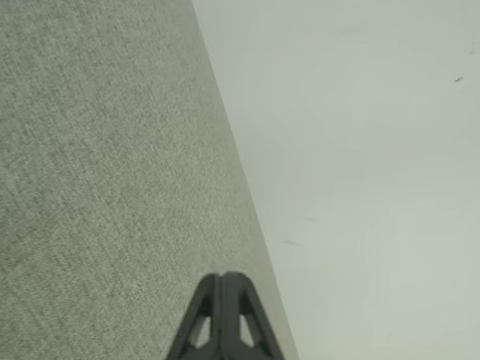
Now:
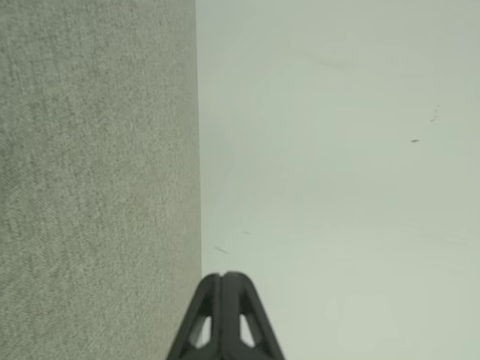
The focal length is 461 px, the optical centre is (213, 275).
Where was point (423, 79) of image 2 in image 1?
[460, 14]
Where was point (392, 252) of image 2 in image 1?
[476, 202]
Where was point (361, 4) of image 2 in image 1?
out of view
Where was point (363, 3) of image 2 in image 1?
out of view
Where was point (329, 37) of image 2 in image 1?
[349, 5]
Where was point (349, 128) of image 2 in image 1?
[394, 88]
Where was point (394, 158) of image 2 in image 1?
[451, 104]
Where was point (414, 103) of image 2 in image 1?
[458, 41]
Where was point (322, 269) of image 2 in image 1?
[404, 237]
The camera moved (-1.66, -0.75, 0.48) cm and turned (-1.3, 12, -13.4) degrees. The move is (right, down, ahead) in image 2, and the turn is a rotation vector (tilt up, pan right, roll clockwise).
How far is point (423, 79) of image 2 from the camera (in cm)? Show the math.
Same point in image 1: (460, 14)
Lens distortion: too large to triangulate
Depth by eye ≈ 41.2 cm
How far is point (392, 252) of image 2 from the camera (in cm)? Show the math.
Same point in image 1: (476, 202)
Lens distortion: too large to triangulate
Depth by eye ≈ 45.5 cm
